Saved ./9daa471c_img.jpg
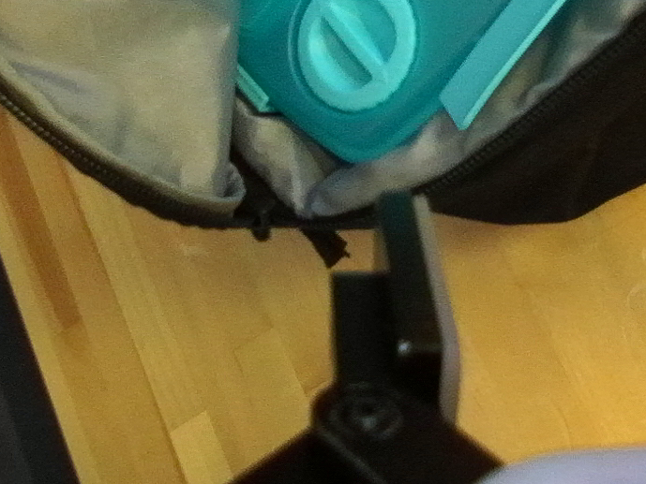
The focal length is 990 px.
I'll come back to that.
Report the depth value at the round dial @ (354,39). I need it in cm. 28.7 cm
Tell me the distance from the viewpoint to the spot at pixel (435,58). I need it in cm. 27.5 cm
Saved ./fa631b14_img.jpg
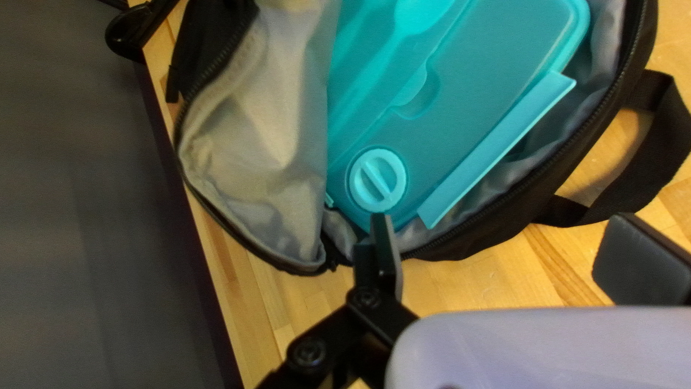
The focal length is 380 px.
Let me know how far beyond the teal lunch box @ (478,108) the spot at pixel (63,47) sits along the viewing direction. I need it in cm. 35.4 cm
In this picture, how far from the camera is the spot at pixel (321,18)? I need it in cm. 21.1 cm
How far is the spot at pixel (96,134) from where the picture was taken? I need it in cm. 56.4 cm
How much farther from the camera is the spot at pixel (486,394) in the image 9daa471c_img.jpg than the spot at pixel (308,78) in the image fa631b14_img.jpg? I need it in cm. 17.4 cm
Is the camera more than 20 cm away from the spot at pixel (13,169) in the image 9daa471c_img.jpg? yes
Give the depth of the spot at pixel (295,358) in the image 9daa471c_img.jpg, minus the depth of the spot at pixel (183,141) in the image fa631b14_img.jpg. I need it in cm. 26.4 cm
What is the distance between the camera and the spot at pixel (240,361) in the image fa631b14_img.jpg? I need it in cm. 44.6 cm
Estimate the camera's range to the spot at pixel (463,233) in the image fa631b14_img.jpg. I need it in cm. 21.9 cm
